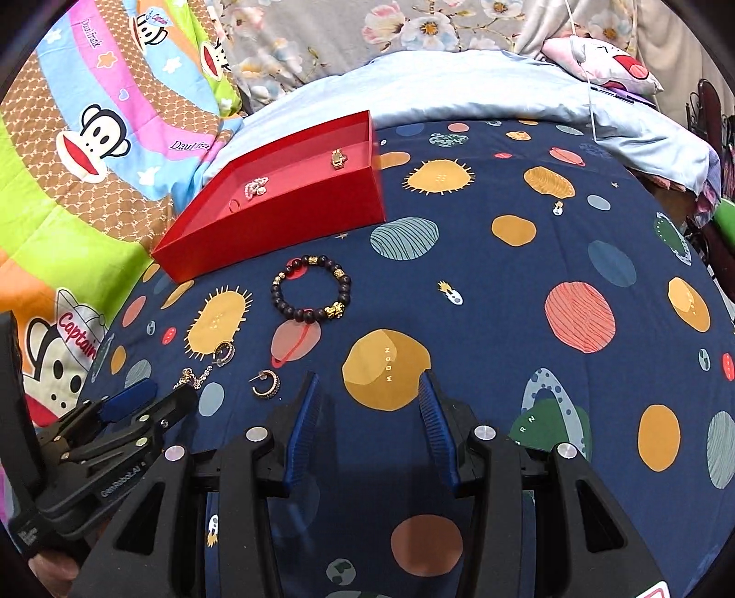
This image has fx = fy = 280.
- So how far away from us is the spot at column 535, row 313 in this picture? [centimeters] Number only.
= 13.8
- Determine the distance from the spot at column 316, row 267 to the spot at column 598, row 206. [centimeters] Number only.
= 24.9
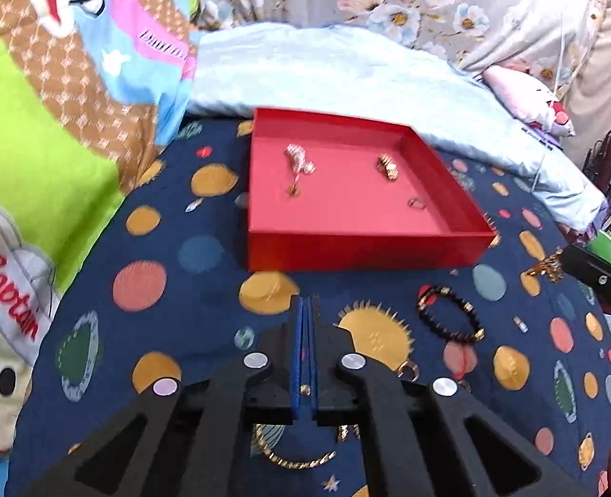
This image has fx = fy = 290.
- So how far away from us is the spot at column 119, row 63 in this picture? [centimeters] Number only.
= 32.1
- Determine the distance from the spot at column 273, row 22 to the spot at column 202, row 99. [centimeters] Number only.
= 83.4
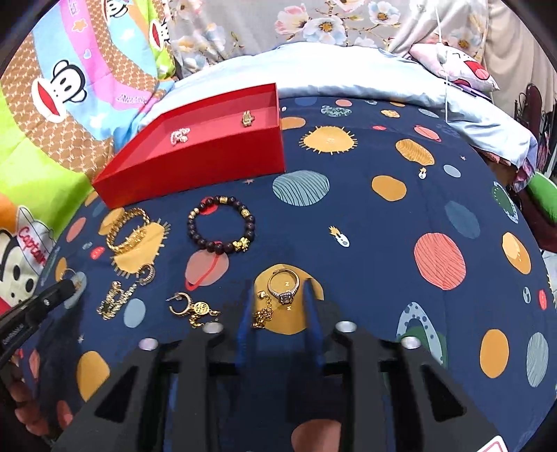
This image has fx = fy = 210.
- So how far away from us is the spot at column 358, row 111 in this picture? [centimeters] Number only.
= 30.3
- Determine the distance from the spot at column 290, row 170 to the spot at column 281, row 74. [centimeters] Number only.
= 41.4
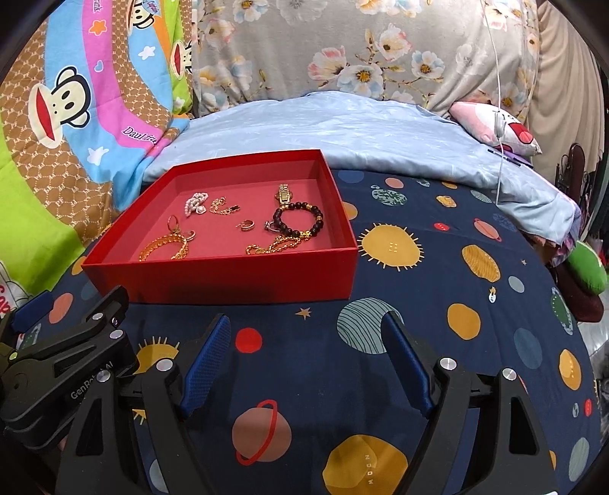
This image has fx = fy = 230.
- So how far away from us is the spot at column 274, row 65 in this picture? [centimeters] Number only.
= 82.2
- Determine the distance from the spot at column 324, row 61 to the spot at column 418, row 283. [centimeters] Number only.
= 109.6
